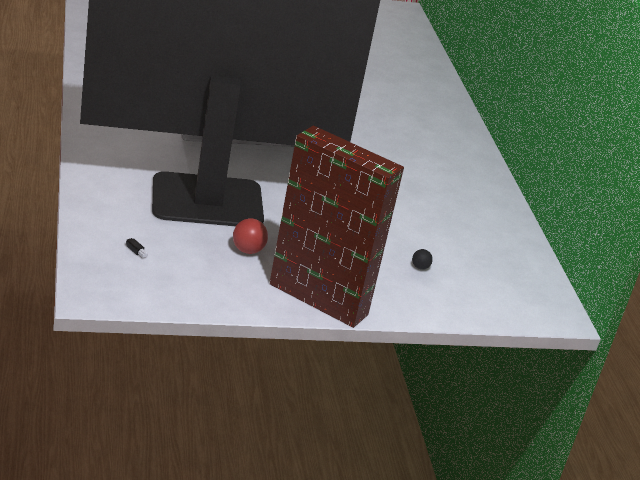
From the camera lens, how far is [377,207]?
2041 millimetres

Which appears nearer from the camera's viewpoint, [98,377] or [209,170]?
[209,170]

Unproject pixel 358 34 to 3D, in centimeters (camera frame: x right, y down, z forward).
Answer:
(7.2, -38.2, 226.7)

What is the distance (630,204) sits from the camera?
7.198 feet

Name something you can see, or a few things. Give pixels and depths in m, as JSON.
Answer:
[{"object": "monitor", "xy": [224, 84], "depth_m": 2.268}, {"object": "ball", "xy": [422, 259], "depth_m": 2.345}]

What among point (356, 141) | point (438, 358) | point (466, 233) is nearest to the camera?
point (466, 233)

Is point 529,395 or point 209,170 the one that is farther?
point 529,395

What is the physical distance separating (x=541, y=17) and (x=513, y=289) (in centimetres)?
64.6

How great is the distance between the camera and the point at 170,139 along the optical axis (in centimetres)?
262.3

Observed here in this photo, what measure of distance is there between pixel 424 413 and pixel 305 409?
1.050 ft

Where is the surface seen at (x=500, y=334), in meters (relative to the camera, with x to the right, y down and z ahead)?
(0.331, 0.173, 2.238)

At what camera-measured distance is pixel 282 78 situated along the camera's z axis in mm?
2302

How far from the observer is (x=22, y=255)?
11.959 feet

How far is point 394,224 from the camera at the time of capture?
8.177 feet

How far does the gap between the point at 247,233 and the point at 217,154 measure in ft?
0.600

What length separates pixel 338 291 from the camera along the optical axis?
216.1 cm

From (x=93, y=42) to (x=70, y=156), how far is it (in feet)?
1.134

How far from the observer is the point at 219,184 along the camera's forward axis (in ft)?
7.838
